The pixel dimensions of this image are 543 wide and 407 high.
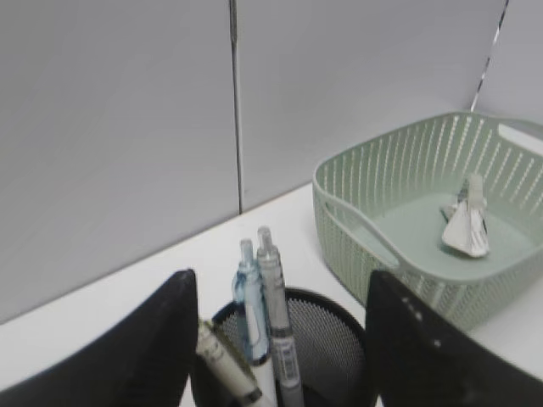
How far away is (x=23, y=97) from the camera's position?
9.50 inches

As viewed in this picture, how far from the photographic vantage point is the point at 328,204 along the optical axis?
0.986 ft

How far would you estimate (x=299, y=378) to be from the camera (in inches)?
8.37

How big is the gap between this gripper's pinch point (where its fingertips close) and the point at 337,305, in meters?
0.10

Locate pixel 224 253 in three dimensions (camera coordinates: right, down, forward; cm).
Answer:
(-4.2, 5.8, 37.0)

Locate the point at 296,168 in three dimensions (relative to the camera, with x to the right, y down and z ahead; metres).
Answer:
(0.026, -0.021, 0.433)

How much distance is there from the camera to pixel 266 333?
0.666 feet

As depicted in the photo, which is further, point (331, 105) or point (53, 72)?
point (331, 105)

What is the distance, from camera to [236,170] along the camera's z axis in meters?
0.38

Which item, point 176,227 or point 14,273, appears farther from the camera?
point 176,227

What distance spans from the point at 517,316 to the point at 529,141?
0.567ft

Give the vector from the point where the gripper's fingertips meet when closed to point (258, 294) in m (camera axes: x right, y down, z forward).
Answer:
(-0.009, 0.015, 0.077)

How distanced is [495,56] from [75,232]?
54.5 centimetres

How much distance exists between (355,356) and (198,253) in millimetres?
203

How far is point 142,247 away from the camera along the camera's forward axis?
358mm

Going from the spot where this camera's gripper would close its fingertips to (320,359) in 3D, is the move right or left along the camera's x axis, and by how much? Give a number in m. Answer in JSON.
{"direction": "right", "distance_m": 0.022}

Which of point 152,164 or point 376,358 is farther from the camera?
point 152,164

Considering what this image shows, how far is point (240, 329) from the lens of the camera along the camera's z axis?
20.7cm

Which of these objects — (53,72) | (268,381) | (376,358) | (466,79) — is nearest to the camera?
(376,358)

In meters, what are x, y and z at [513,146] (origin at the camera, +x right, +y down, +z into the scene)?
(0.214, -0.037, 0.373)

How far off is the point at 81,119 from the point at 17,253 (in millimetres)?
107

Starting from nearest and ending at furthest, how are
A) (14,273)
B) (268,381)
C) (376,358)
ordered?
(376,358) < (268,381) < (14,273)

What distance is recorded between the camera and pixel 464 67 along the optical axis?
533 mm

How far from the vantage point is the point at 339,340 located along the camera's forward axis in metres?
0.21

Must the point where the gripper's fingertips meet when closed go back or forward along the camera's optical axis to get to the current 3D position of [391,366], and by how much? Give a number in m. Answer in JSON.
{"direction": "back", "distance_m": 0.022}

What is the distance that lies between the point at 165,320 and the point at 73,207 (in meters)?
0.24

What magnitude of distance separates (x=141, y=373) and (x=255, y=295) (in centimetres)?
12.3
